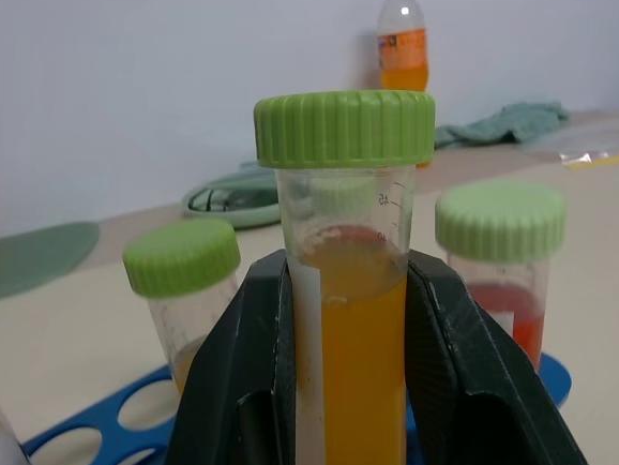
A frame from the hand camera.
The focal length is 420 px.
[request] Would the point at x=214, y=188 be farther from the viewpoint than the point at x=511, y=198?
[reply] yes
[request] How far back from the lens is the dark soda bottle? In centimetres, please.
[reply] I can't answer that: there isn't a dark soda bottle in the photo.
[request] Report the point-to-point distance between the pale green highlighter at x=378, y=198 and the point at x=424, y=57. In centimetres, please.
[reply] I can't tell, because I don't see any pale green highlighter.
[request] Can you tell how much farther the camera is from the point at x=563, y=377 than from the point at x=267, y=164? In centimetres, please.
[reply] Just about 7.4 centimeters.
